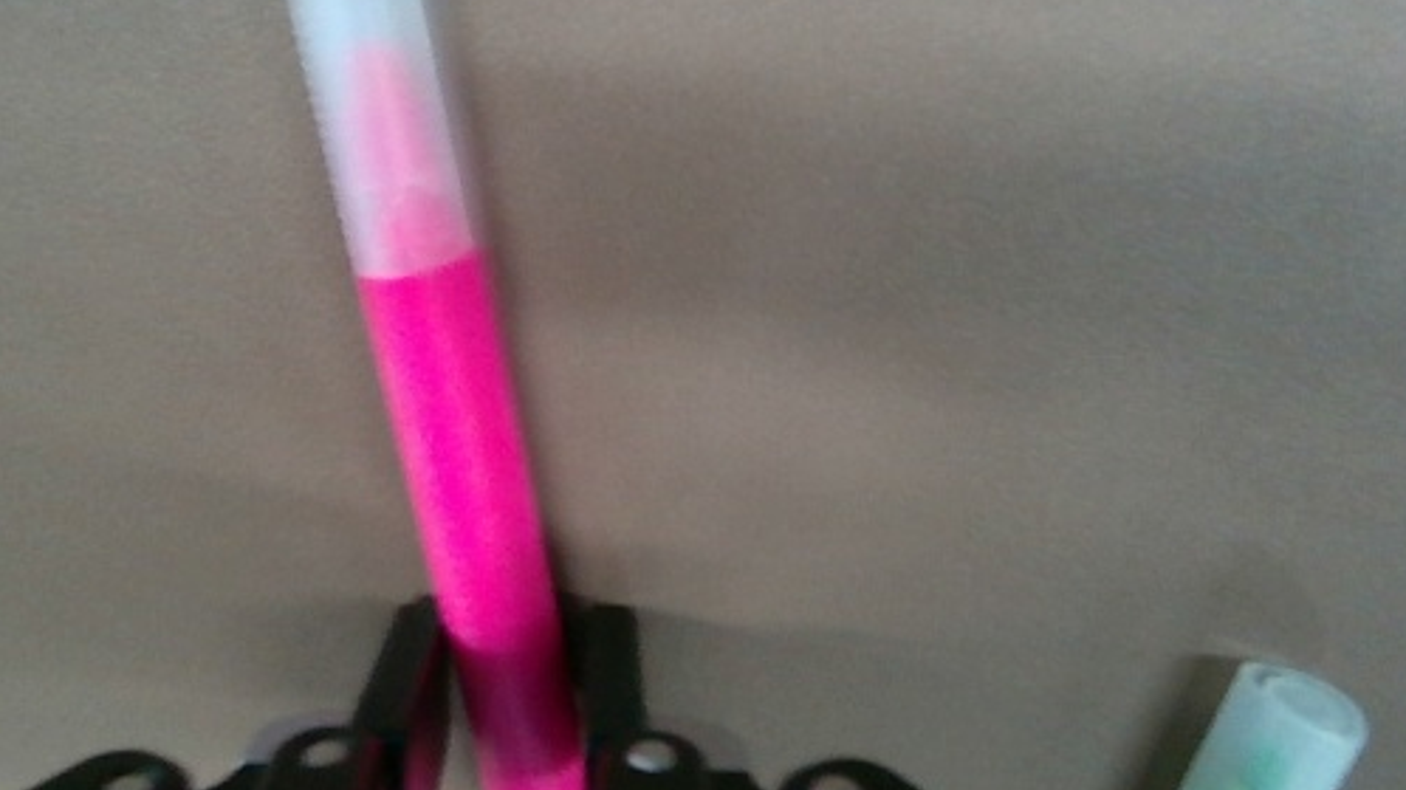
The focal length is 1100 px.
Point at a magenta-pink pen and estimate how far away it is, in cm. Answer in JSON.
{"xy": [379, 94], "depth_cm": 12.9}
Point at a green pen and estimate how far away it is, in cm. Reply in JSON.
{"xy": [1277, 754], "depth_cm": 14.7}
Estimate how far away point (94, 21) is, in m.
0.137
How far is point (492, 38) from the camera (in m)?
0.133
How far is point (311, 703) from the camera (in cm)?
16.5
